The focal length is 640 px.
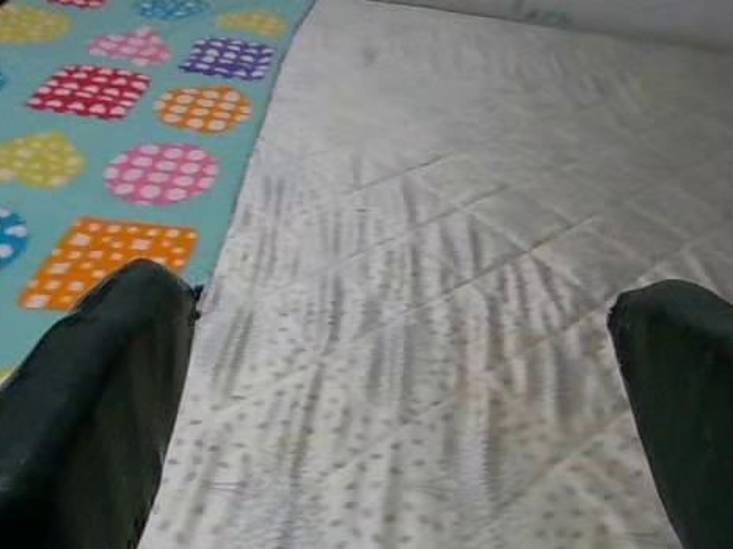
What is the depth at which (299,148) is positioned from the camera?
83.0 cm

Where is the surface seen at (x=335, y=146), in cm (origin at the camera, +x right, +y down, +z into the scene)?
(-4.2, -17.0, 84.4)

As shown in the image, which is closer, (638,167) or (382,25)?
(638,167)

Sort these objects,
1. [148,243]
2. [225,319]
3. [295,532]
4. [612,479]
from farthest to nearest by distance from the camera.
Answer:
1. [148,243]
2. [225,319]
3. [612,479]
4. [295,532]

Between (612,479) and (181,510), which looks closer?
(181,510)

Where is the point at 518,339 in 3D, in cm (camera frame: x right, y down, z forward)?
(14.4, 6.2, 60.7)

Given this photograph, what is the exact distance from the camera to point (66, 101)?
85.0 cm

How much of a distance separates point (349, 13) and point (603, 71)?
49.1 centimetres

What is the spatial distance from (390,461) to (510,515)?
3.76 inches

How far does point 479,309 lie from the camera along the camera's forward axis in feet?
2.069

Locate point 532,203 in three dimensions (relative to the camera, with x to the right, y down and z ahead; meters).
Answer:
(0.206, -0.089, 0.793)

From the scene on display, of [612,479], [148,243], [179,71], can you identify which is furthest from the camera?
[179,71]

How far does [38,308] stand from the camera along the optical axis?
568 millimetres

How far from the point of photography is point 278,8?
3.889ft

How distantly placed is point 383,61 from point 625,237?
0.527m

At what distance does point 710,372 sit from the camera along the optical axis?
0.254 feet

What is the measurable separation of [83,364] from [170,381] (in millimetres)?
24

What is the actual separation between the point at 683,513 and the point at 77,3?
1238mm

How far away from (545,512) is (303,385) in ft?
0.694

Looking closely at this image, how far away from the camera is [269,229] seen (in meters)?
0.693

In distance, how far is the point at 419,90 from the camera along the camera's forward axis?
39.50 inches

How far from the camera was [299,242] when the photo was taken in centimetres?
68.1

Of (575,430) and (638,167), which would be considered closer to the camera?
(575,430)
